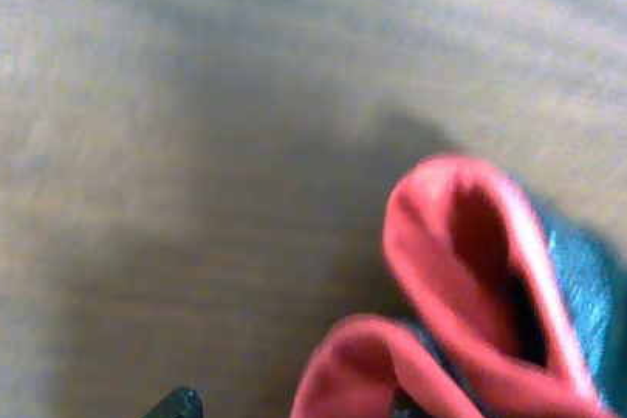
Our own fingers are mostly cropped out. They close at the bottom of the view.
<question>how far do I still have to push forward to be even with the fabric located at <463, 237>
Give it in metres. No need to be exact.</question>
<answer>0.04 m</answer>
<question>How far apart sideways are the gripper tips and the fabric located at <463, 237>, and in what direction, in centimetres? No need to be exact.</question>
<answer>4 cm to the right</answer>
